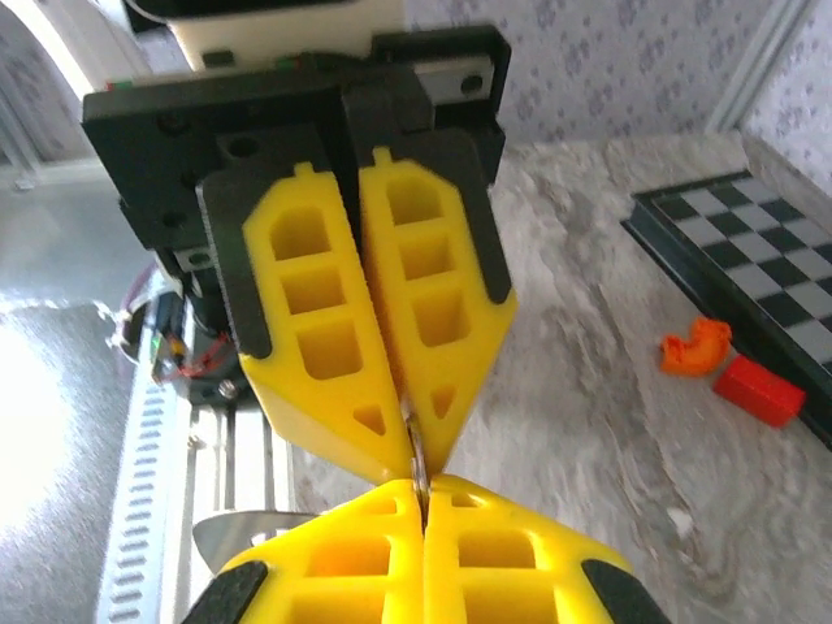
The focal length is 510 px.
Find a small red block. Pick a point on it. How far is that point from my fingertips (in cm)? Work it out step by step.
Where the fingertips would meet: at (423, 504), depth ≈ 9.3 cm
Small red block: at (746, 382), depth ≈ 44.0 cm
Ahead = object depth − fingertip depth = 44.0 − 9.3 = 34.7 cm
Right of the fingertips ≈ 28.6 cm
Down from the fingertips ≈ 2.6 cm
Distance = √(ahead² + right² + down²) = √(34.7² + 28.6² + 2.6²) = 45.0 cm
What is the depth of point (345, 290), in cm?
9.6
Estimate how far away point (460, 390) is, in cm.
9.6
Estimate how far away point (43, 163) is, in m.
0.637
